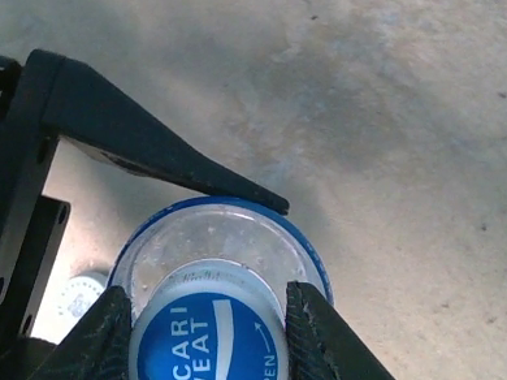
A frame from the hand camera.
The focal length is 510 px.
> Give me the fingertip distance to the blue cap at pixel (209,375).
I'd put it at 0.012 m.
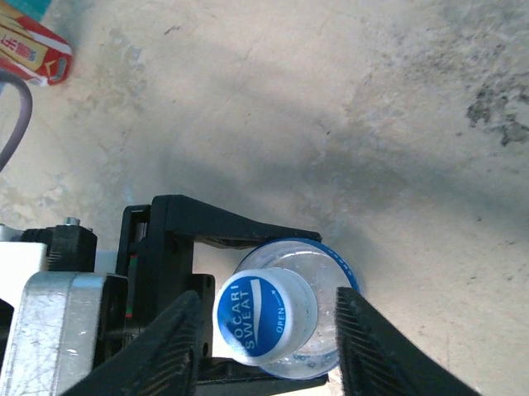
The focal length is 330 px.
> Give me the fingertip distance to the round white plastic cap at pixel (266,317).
I'd put it at 0.004 m.
